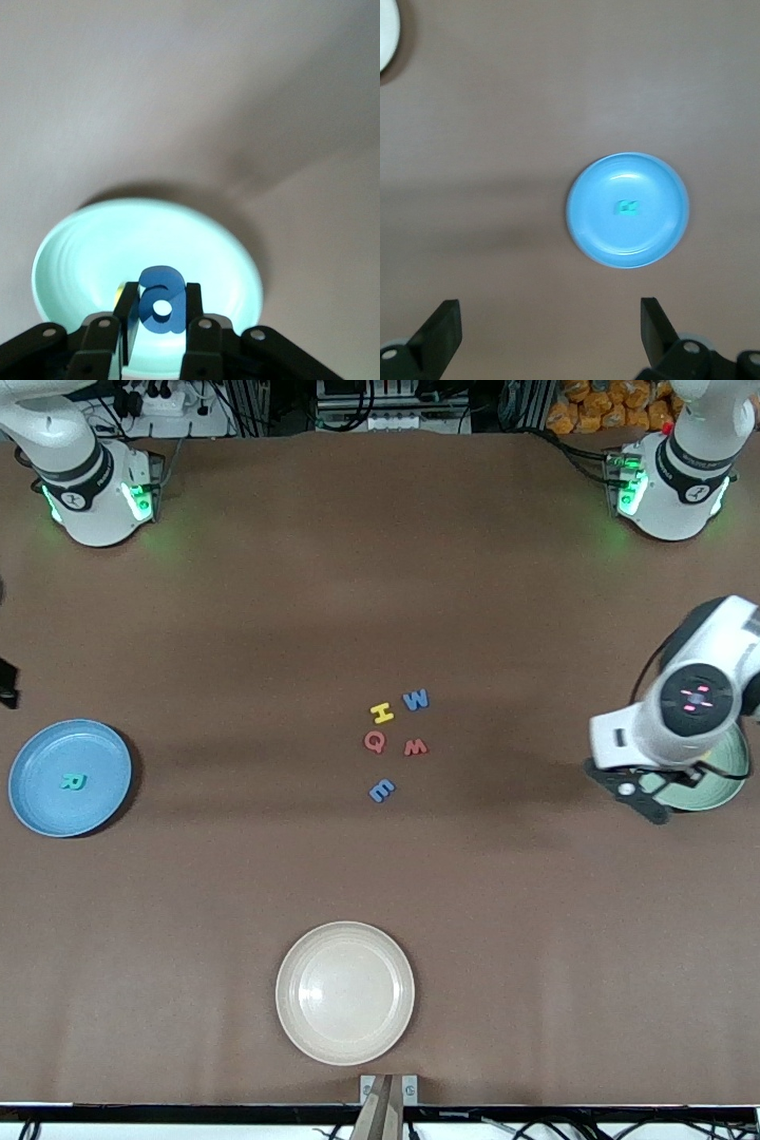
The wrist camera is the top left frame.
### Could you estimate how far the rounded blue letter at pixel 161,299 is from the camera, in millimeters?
That's 148 mm.

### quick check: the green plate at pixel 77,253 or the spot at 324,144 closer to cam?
the spot at 324,144

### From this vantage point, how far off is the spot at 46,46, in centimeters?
The spot at 46,46 sits about 20.9 cm away.

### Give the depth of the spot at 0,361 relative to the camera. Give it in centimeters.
The spot at 0,361 sits about 9.1 cm away.

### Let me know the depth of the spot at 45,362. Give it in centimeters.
Roughly 10.1 cm.

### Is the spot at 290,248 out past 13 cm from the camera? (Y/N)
Y

